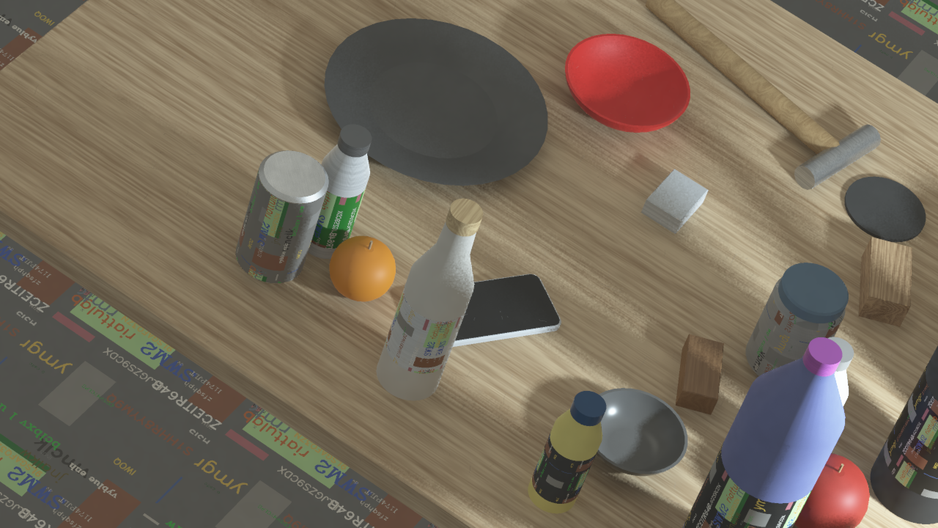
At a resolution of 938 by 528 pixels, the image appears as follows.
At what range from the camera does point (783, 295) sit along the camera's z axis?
3.059 metres

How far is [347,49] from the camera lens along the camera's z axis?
3269 millimetres

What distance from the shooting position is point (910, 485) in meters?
3.023

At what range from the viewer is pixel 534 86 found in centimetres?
329.8

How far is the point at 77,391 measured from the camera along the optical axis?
4.036 metres

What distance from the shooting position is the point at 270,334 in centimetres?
301.6

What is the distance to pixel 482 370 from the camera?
10.006ft

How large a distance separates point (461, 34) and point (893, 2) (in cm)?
172.7

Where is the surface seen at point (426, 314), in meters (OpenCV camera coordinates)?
(-0.039, 0.046, 2.917)

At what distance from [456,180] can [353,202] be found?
0.563 feet

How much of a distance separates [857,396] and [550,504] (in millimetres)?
373

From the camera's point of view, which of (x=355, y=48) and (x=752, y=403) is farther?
(x=355, y=48)

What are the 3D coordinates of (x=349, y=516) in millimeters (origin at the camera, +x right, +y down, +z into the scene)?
(-148, 313, 4009)

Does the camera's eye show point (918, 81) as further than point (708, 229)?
Yes

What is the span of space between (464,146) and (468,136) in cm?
1.5

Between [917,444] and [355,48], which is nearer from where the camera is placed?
[917,444]

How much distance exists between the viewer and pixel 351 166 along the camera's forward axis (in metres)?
3.011
